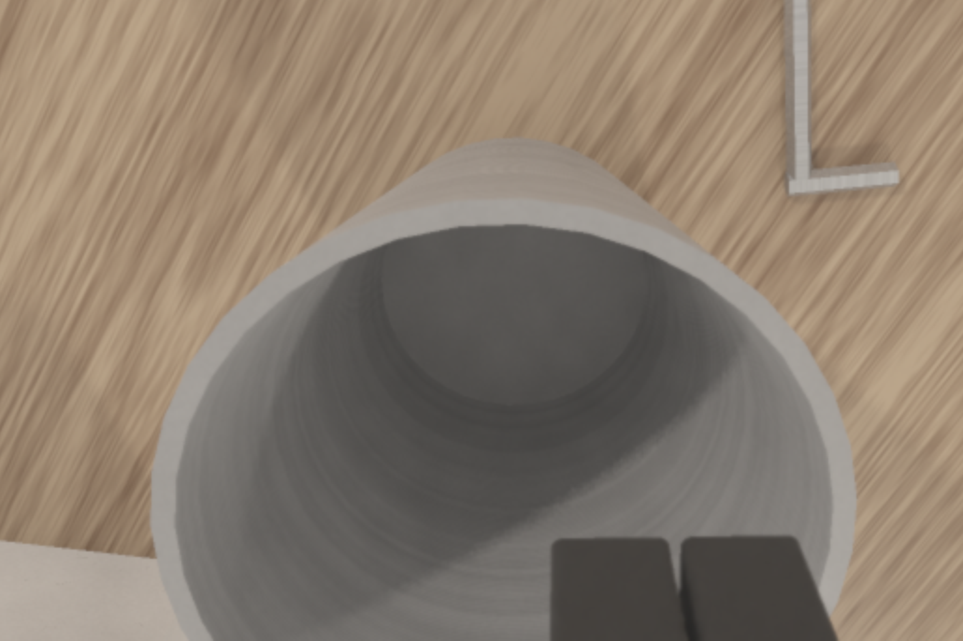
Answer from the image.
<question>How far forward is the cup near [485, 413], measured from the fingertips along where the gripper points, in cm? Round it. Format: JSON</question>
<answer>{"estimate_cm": 13}</answer>
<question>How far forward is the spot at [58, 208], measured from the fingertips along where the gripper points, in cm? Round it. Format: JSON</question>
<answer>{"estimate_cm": 13}</answer>
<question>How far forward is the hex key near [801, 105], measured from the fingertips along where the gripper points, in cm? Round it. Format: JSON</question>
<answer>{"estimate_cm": 13}</answer>
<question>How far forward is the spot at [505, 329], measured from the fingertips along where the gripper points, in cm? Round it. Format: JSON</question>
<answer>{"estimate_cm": 13}</answer>
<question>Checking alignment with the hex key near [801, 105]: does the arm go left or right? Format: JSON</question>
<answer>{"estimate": "right"}</answer>
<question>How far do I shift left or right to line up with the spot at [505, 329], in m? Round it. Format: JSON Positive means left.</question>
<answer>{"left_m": 0.02}</answer>
